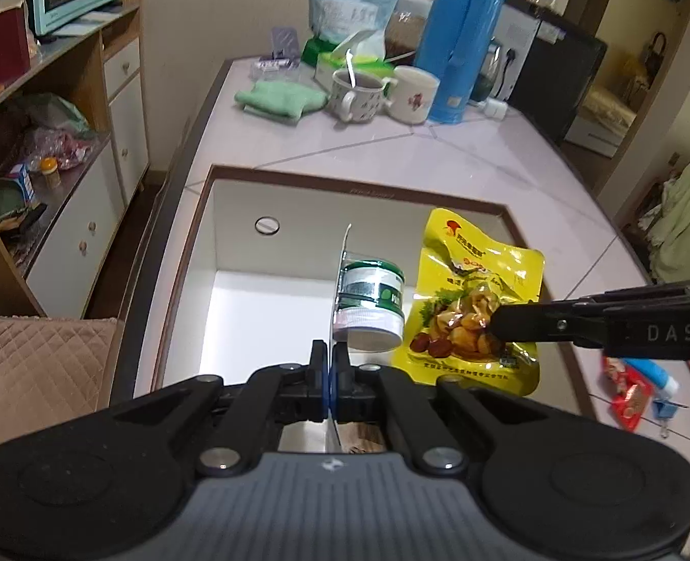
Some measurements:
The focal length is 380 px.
> As seen in the photo, which lies farther from the camera: the surface at 450,64 or the surface at 486,124?
The surface at 486,124.
> How much is the distance from the surface at 567,388 to the surface at 540,197? A rough figure will do.
Roughly 468 millimeters.
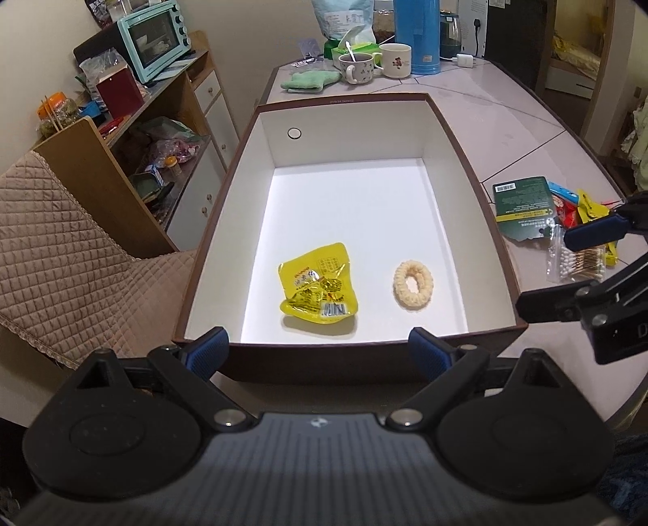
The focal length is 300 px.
> As seen in the photo, which lies farther from the camera: the surface at 520,224 or the surface at 478,493?
The surface at 520,224.
> How much is the distance from the surface at 520,224 to the surface at 431,66? A rough figure will do.
Roughly 578 millimeters.
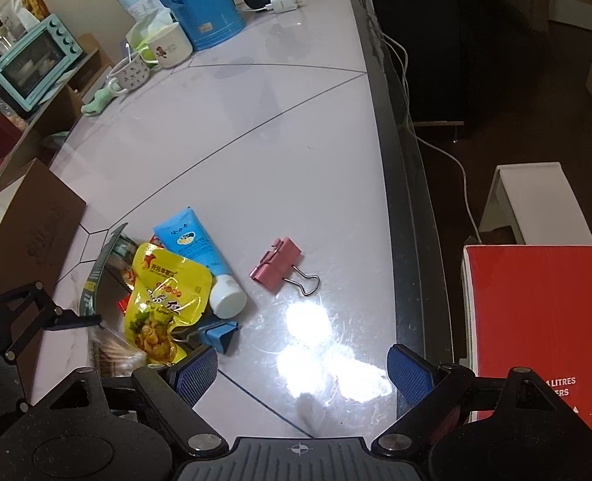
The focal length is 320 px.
> As seen in the photo, which lies farther from the camera: the surface at 343,103 or the surface at 272,414?
The surface at 343,103.
> How much is the distance from the surface at 343,103 to the surface at 376,382? A rough figure will do.
Roughly 313 millimeters.
